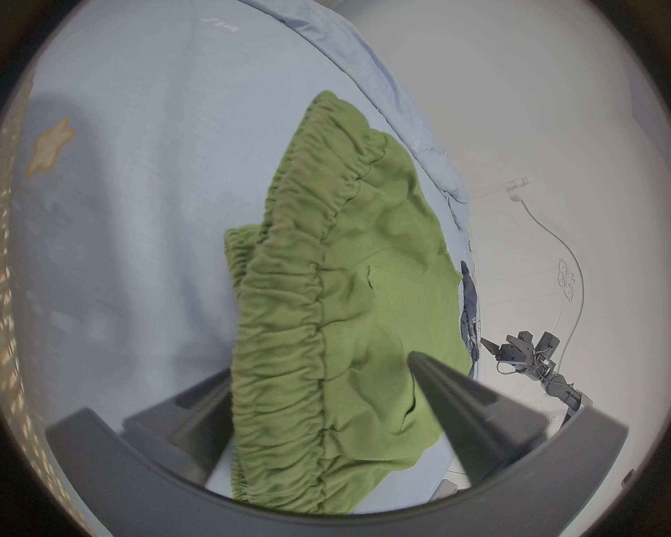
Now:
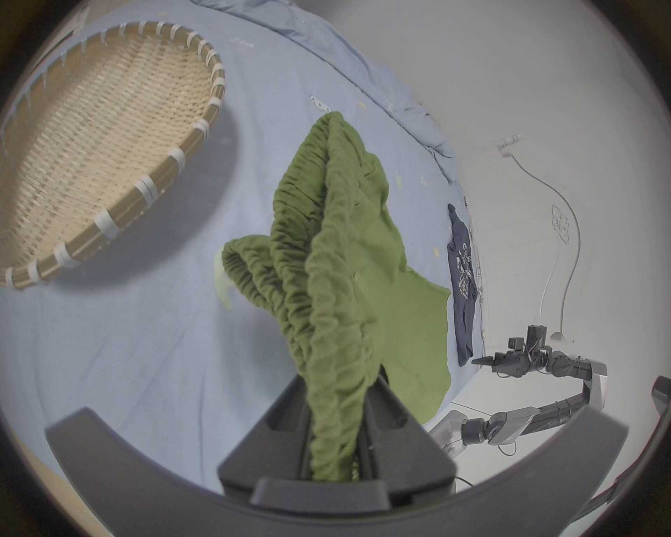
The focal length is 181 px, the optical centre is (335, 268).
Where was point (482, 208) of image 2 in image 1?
[487, 255]
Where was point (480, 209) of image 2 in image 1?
[484, 256]
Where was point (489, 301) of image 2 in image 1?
[486, 357]
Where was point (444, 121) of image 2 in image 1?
[450, 154]
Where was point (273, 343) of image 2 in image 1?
out of view
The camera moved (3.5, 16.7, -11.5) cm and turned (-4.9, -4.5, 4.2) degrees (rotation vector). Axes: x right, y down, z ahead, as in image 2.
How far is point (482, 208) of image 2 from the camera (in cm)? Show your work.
In image 1: (487, 255)
Lens distortion: too large to triangulate
Depth ≈ 92.5 cm
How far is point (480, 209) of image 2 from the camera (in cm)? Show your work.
In image 1: (484, 256)
Lens distortion: too large to triangulate
Depth ≈ 93.5 cm
